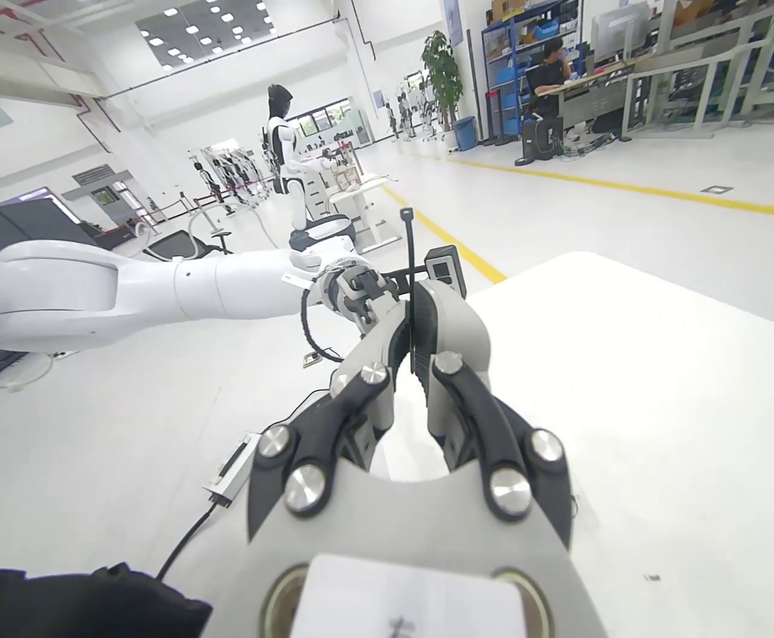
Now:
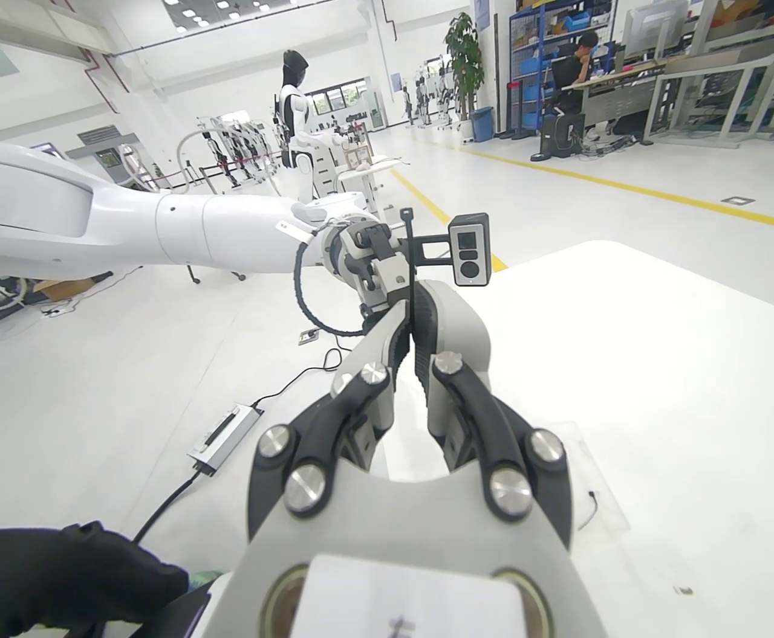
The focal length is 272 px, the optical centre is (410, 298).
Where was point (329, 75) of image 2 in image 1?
[314, 98]
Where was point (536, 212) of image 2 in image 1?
[524, 217]
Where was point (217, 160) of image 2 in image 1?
[210, 189]
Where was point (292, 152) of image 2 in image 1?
[283, 179]
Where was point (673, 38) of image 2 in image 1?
[639, 39]
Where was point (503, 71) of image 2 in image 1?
[480, 82]
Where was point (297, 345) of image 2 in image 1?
[301, 368]
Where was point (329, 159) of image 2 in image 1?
[319, 181]
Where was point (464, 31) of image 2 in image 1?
[439, 48]
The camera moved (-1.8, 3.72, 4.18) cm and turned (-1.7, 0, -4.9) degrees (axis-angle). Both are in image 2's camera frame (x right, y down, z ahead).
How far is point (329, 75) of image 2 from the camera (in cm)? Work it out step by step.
In image 1: (314, 98)
Lens distortion: small
With the camera's turn undone = (314, 98) rotated by (1.7, 0, 4.9) degrees = (330, 78)
Disparity in y = 78 - 75 = 3 px, too small to triangulate
Depth by eye ≈ 538.9 cm
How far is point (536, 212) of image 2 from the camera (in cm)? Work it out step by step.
In image 1: (524, 217)
Lens distortion: small
With the camera's turn undone = (524, 217) rotated by (1.7, 0, 4.9) degrees = (532, 218)
Disparity in y = 218 - 212 = 6 px, too small to triangulate
Depth by eye ≈ 232.8 cm
